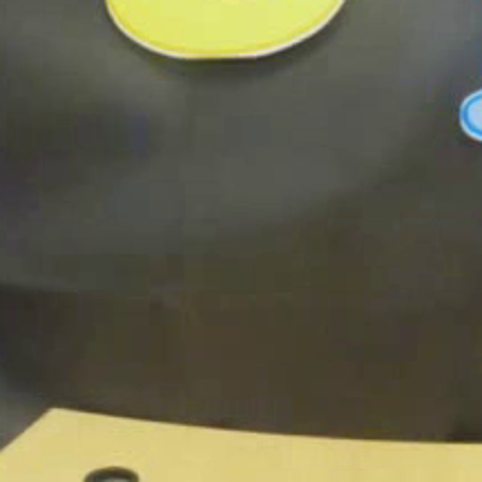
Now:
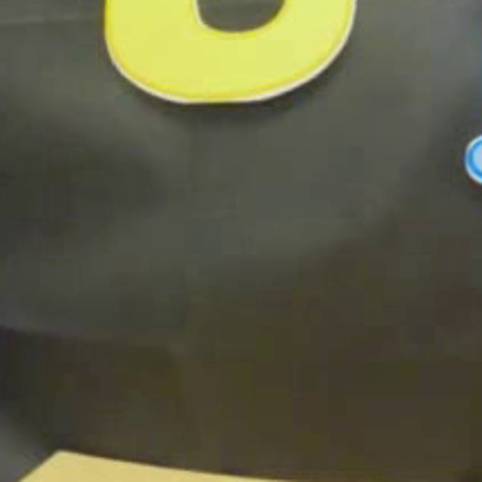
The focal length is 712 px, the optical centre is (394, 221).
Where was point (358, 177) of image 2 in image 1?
[354, 133]
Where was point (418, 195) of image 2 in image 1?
[412, 150]
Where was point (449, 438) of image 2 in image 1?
[440, 390]
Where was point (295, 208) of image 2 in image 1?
[292, 163]
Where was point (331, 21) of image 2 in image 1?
out of view
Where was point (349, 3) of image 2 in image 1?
out of view
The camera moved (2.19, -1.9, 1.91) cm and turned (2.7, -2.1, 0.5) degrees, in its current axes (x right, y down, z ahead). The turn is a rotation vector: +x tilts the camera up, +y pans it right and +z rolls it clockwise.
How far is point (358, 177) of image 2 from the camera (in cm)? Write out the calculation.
Match in image 1: (354, 133)
Lens distortion: too large to triangulate
Estimated depth ≈ 73.0 cm
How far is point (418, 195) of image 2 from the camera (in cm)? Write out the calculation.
Match in image 1: (412, 150)
Lens distortion: too large to triangulate
Estimated depth ≈ 72.7 cm
